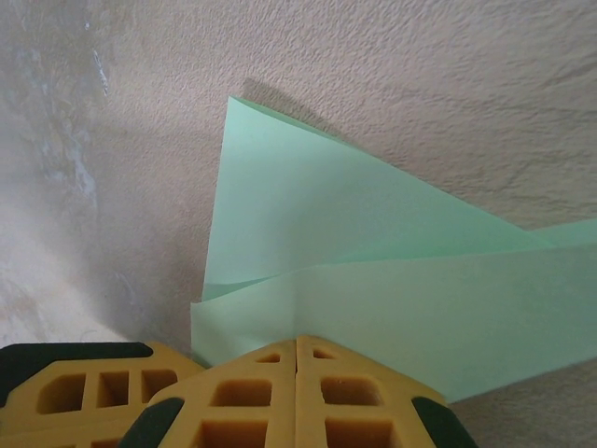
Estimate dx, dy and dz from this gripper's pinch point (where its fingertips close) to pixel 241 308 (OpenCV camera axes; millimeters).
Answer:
(-16, -10, 8)

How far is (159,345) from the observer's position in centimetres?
11.7

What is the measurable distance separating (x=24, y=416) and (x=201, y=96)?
8.5 cm

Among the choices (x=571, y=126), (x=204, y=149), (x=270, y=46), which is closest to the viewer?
(x=571, y=126)

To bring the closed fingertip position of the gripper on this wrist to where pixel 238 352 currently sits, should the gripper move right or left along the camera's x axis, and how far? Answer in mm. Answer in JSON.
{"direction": "left", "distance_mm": 18}

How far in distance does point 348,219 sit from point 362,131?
1.7cm

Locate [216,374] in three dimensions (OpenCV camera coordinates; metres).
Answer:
(-0.016, 0.030, 0.072)

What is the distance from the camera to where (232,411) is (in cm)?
6.0

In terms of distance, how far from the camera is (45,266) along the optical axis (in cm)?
18.8

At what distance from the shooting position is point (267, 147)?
0.255 ft

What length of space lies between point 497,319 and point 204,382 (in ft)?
0.18

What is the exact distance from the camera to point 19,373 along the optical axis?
0.309 ft

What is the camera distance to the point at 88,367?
0.10 metres

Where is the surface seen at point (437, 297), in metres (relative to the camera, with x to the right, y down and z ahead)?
(0.026, 0.014, 0.067)

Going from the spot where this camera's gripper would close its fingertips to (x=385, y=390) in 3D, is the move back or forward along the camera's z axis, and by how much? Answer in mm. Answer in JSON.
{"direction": "back", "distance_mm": 28}

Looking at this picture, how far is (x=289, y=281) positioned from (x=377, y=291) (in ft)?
0.07

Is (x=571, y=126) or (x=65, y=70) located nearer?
(x=571, y=126)

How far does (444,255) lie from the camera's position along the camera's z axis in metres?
0.06

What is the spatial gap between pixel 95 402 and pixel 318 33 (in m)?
0.10

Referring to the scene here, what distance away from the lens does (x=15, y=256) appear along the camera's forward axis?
0.696 ft

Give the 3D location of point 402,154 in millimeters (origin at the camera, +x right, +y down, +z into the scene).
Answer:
(18, -11, 63)

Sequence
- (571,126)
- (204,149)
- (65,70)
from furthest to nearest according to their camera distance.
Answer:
(65,70), (204,149), (571,126)

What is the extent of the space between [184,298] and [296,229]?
5.8 cm

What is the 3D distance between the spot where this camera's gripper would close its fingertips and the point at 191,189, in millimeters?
51

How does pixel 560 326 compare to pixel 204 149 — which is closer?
pixel 560 326

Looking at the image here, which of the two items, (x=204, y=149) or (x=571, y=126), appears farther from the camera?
(x=204, y=149)

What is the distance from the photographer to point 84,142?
12.3 cm
